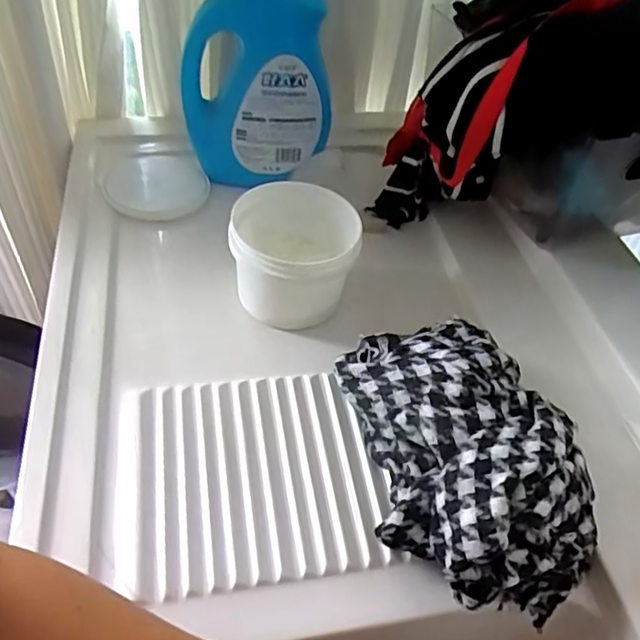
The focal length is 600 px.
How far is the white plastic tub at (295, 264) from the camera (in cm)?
60.3
